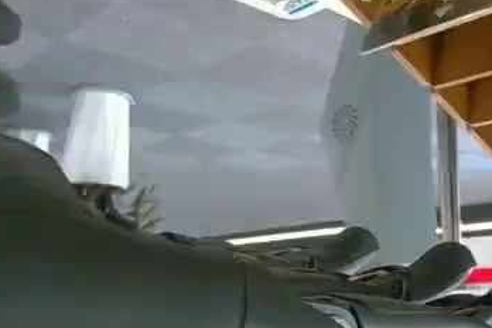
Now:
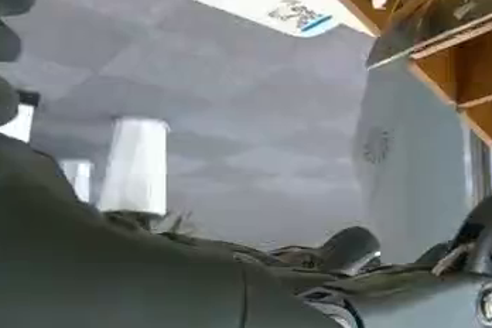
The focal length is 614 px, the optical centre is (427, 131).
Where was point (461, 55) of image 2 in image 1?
[437, 42]
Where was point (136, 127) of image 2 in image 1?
[98, 99]
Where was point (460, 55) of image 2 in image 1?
[435, 42]
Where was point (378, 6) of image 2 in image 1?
out of view
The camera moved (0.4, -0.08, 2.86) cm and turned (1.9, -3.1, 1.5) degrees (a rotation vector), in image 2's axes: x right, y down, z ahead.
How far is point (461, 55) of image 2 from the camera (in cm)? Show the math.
Match in image 1: (437, 42)
Lens distortion: small
With the camera's turn undone = (437, 42) rotated by (-1.9, 3.1, -1.5) degrees = (468, 62)
Disparity in x = 468 - 461 = 7 px, too small to triangulate
Depth by eye ~ 21.1 cm
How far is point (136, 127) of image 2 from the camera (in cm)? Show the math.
Match in image 1: (98, 99)
Lens distortion: small
With the camera's turn undone = (98, 99) rotated by (-1.9, 3.1, -1.5) degrees = (139, 128)
Disparity in x = 139 - 136 = 3 px, too small to triangulate
Depth by eye ~ 280.5 cm
